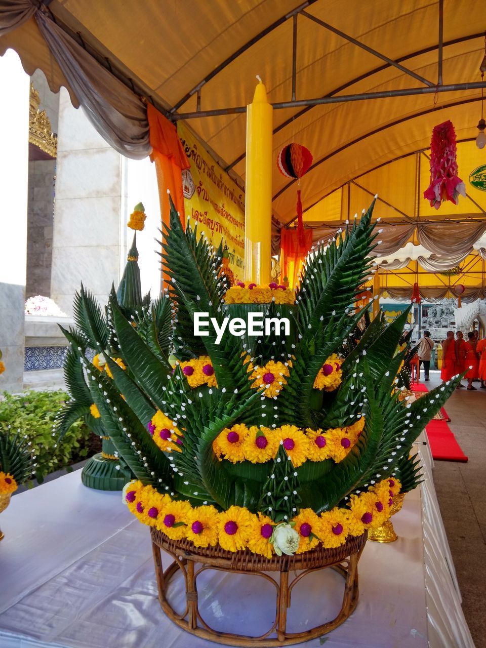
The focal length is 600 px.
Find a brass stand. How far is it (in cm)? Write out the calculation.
Location: (388, 525)
Edges: (377, 541), (404, 492)
Apparent size = √((404 − 377)² + (541 − 492)²) = 56 px
Actual size ≈ 11.0 cm
Depth = focal length × actual size / apparent size = 600 × 11.0 / 56 = 117.9 cm
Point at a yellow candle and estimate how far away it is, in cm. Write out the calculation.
Location: (258, 189)
Edges: (256, 282), (260, 80)
Apparent size = √((260 − 256)² + (282 − 80)²) = 202 px
Actual size ≈ 35.0 cm
Depth = focal length × actual size / apparent size = 600 × 35.0 / 202 = 104.0 cm
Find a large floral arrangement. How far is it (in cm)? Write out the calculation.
Location: (256, 402)
Edges: (69, 334), (416, 467)
Apparent size = √((416 − 69)² + (467 − 334)²) = 372 px
Actual size ≈ 55.2 cm
Depth = focal length × actual size / apparent size = 600 × 55.2 / 372 = 89.0 cm
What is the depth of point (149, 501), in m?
0.901
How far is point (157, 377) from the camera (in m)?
0.959
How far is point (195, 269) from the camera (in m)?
0.896
